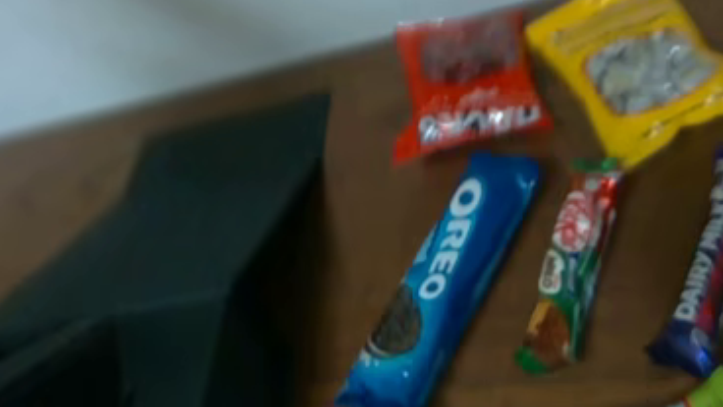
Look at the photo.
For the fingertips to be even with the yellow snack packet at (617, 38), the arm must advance 38 cm.
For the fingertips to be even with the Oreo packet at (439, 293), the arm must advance 22 cm.
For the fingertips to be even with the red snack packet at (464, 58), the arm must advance 40 cm.
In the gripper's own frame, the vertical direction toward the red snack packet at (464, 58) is down.
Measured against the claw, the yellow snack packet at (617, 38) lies right.
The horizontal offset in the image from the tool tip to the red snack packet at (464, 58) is 3 cm to the right.
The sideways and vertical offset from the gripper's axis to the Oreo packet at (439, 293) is 1 cm to the right and 16 cm down.
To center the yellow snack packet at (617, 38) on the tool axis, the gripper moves 14 cm to the right and 6 cm down.
